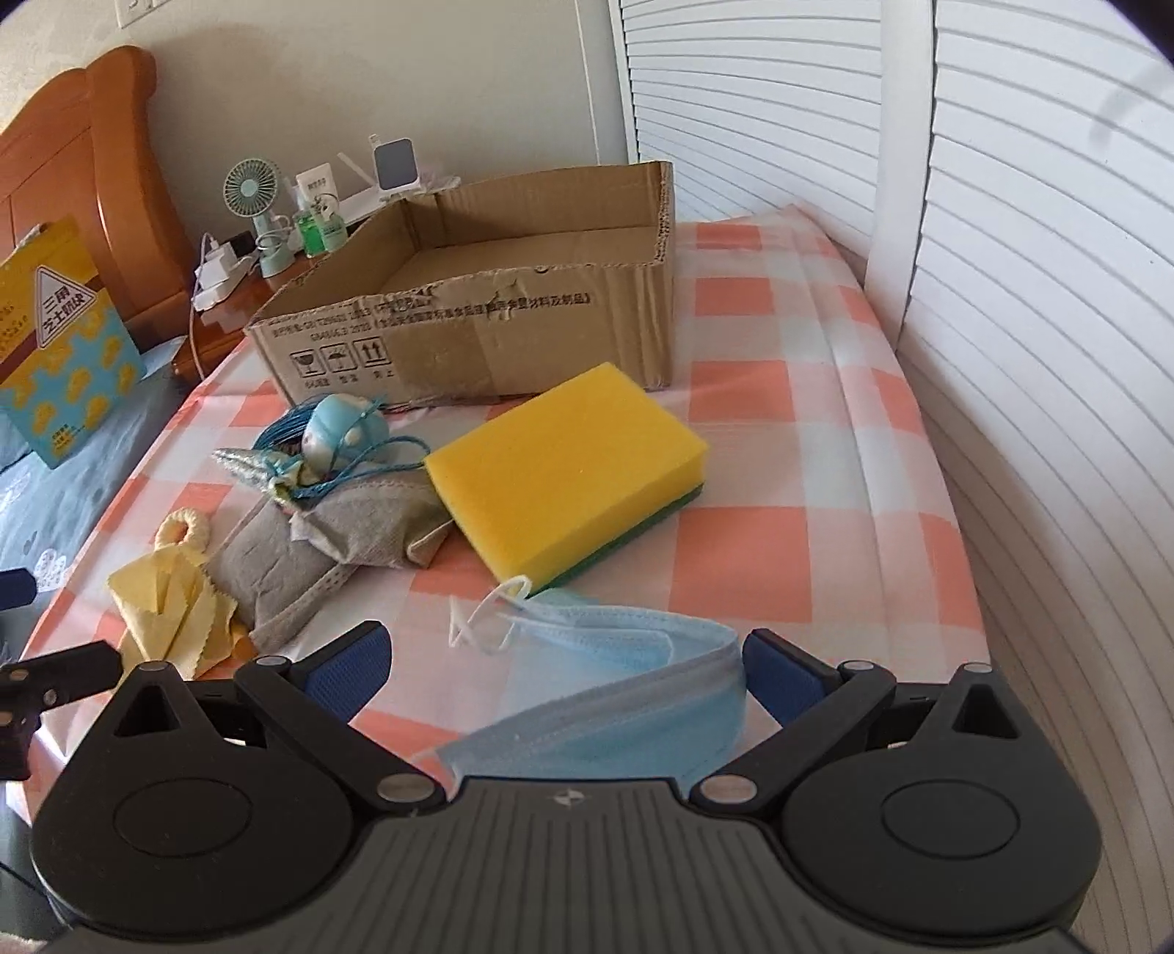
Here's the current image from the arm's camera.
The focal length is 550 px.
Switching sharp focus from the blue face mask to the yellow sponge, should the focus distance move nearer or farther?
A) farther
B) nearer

A)

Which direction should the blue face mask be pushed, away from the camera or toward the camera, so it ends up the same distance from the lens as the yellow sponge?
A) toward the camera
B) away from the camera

B)

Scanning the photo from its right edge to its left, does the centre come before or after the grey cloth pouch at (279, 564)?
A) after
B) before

B)

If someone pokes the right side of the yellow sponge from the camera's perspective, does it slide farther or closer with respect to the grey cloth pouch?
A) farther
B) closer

B)

